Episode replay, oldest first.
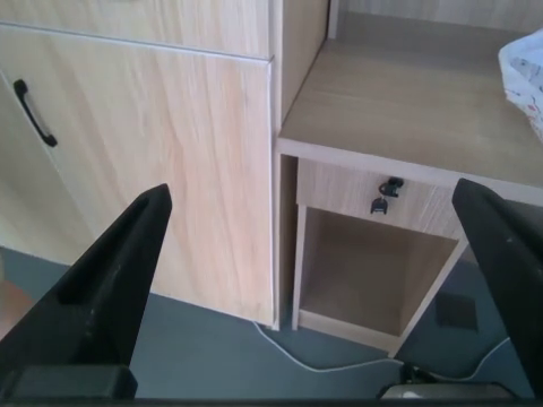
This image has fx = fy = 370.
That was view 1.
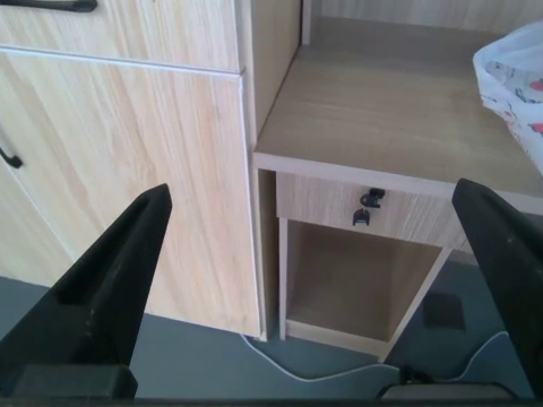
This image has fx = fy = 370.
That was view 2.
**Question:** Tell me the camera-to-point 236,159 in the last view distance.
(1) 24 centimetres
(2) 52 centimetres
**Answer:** 2

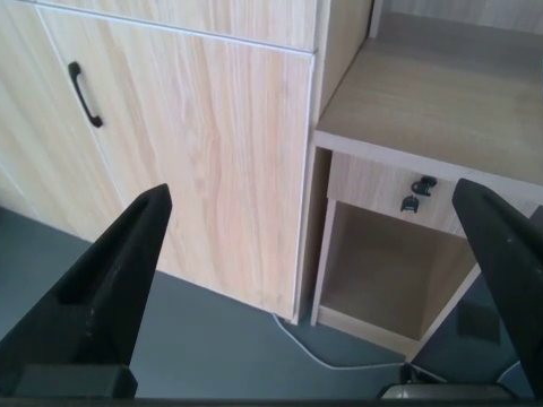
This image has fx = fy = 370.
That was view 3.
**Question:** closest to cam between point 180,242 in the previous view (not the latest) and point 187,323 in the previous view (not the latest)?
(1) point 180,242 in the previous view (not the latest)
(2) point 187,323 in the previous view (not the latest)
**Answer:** 1

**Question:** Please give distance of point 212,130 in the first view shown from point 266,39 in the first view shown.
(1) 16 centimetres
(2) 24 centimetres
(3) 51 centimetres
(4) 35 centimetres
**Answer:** 1

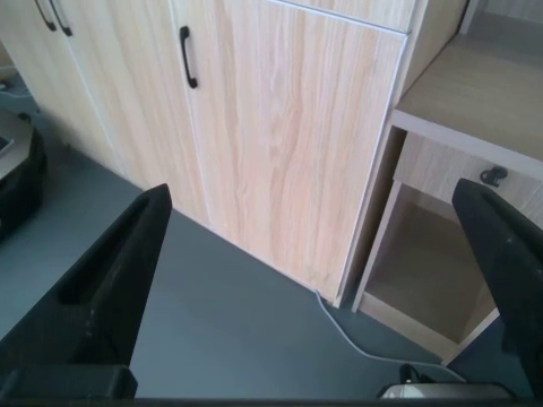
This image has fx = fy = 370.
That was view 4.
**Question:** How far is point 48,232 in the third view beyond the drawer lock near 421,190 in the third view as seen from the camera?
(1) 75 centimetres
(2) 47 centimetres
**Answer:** 1

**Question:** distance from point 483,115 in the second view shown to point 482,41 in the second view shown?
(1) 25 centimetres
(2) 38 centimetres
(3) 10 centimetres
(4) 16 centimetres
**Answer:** 1

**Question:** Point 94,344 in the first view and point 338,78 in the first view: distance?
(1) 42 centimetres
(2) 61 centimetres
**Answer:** 2

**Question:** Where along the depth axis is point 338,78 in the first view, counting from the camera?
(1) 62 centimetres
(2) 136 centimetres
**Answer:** 1

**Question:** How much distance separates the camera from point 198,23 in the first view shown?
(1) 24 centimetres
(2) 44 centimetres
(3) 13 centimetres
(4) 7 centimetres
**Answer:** 2

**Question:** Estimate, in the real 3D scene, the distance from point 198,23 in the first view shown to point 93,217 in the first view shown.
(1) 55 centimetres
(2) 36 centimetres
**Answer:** 1

